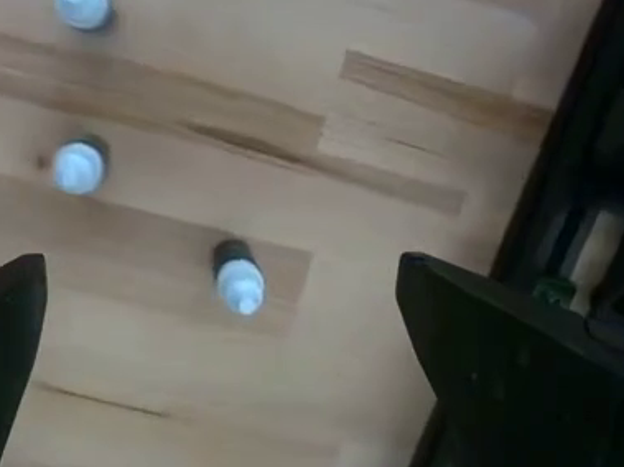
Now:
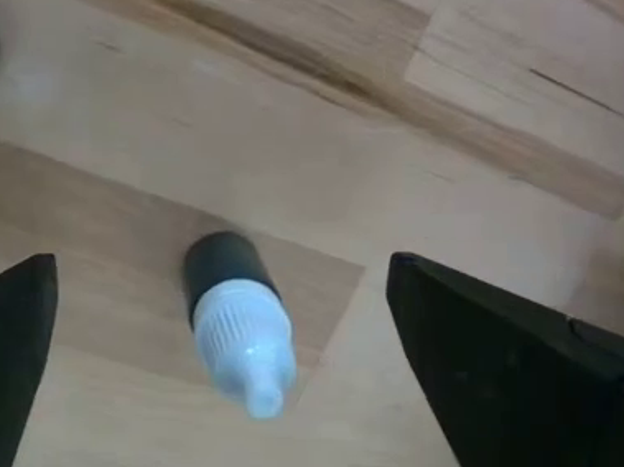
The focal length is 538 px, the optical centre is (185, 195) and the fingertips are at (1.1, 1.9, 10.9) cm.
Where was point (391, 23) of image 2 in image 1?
[305, 124]
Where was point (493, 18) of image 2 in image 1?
[359, 115]
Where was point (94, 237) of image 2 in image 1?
[162, 247]
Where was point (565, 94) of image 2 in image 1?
[409, 149]
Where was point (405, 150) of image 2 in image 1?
[325, 187]
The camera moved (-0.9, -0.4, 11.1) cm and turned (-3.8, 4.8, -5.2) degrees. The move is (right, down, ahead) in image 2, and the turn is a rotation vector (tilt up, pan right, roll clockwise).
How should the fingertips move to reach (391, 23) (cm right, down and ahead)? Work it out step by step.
In image 1: (305, 124)
Lens distortion: small
Corrected for the turn = (305, 124) rotated by (3.8, -4.8, 5.2) degrees = (267, 98)
Parallax in x = 267 − 391 = -124 px
Pixels from centre = 267 − 185 = 82 px
Depth = (focal length × move right − pixels from centre × move ahead) ÷ parallax = (538 × (-0.9) − 82 × 11.1) ÷ (-124) = (-484.2 − 910.2) ÷ (-124) = -1394.4 ÷ (-124) = 11.2 cm
Right of the camera = (x − centre x) × depth ÷ focal length = (391 − 185) × 11.2 ÷ 538 = 4.3 cm
Down from the camera = (y − centre y) × depth ÷ focal length = (23 − 195) × 11.2 ÷ 538 = -3.6 cm
From the fingertips = (right, down, depth) − fingertips = (4.3, -3.6, 11.2) − (1.1, 1.9, 10.9) = (3.2, -5.5, 0.3) cm
Between the fingers? no
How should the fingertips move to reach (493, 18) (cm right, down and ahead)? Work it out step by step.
In image 1: (359, 115)
Lens distortion: small
Corrected for the turn = (359, 115) rotated by (3.8, -4.8, 5.2) degrees = (320, 94)
Parallax in x = 320 − 493 = -173 px
Pixels from centre = 320 − 185 = 135 px
Depth = (focal length × move right − pixels from centre × move ahead) ÷ parallax = (538 × (-0.9) − 135 × 11.1) ÷ (-173) = (-484.2 − 1498.5) ÷ (-173) = -1982.7 ÷ (-173) = 11.5 cm
Right of the camera = (x − centre x) × depth ÷ focal length = (493 − 185) × 11.5 ÷ 538 = 6.6 cm
Down from the camera = (y − centre y) × depth ÷ focal length = (18 − 195) × 11.5 ÷ 538 = -3.8 cm
From the fingertips = (right, down, depth) − fingertips = (6.6, -3.8, 11.5) − (1.1, 1.9, 10.9) = (5.5, -5.7, 0.6) cm
Between the fingers? no
